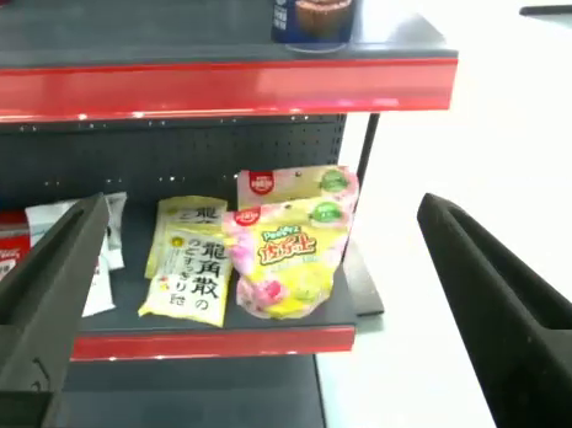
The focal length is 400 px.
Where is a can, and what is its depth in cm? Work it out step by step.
Pixel: (311, 22)
Edges: (272, 25), (352, 25)
Size in pixels = 352 - 272 = 80 px
Physical size ≈ 5.8 cm
Distance = focal length × physical size / size in pixels = 400 × 5.8 / 80 = 29.0 cm
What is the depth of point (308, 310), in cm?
61.8
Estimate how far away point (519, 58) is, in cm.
211.4
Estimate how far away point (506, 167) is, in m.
1.637
